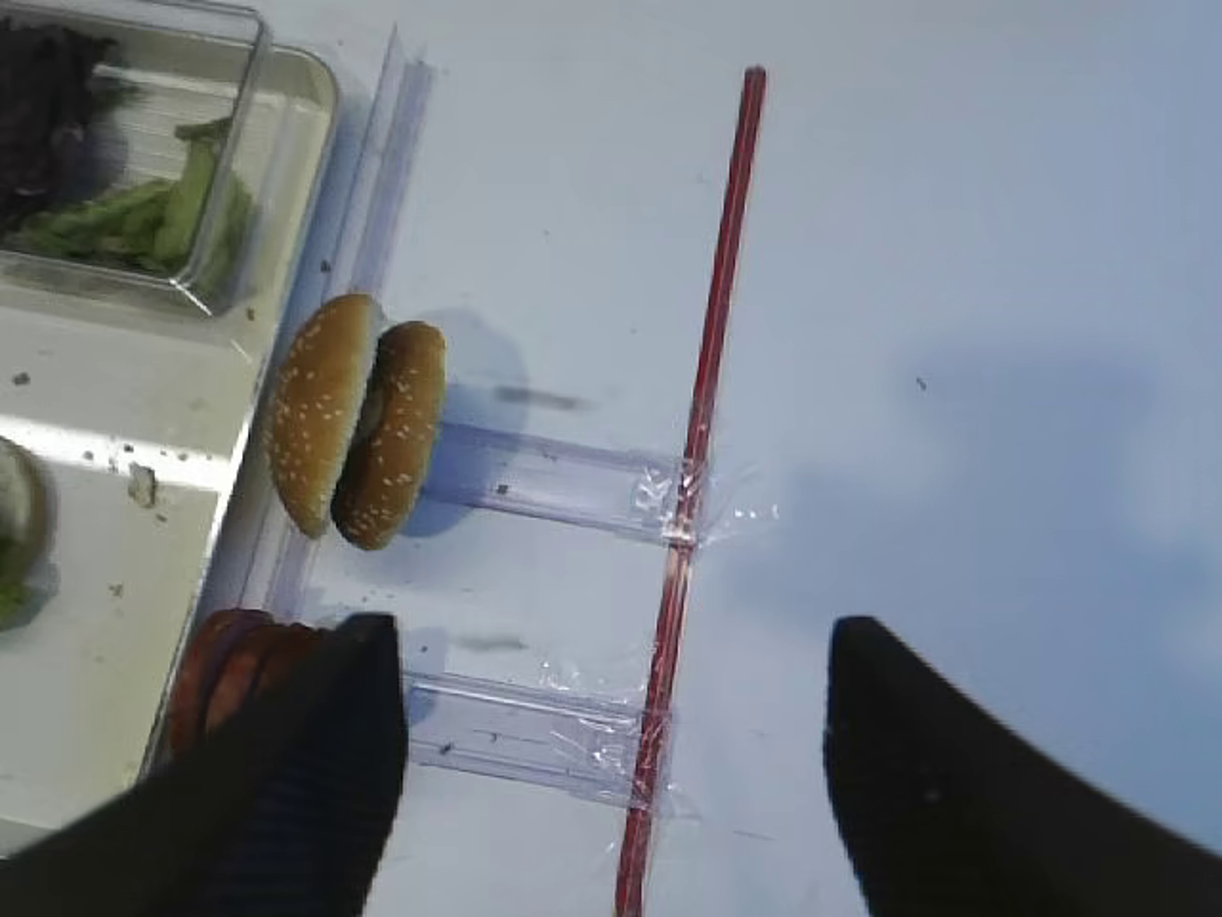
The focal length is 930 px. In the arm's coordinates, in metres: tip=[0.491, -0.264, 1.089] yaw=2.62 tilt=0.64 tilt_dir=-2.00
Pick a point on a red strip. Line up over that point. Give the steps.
Red strip: pixel (634, 854)
Going straight down, the gripper lands at: (653, 682)
Error right in the picture ≈ -0.008 m
Error up in the picture ≈ -0.067 m
Picture right, in the arm's axes = (cos(yaw), sin(yaw)) = (cos(2.62), sin(2.62)) = (-0.867, 0.498)
Picture up, in the arm's axes = (-sin(yaw), cos(yaw)) = (-0.498, -0.867)
Move = error right * picture right + error up * picture up = -0.008 * (-0.867, 0.498) + (-0.067) * (-0.498, -0.867) = (0.040, 0.054) m
Target = tip + move = (0.491, -0.264) + (0.040, 0.054) = (0.531, -0.210) m
Distance to move = sqrt(0.040^2 + 0.054^2) = 0.067 m
Lined up before the move (within 0.02 m)? 0.067 >= 0.02, so no
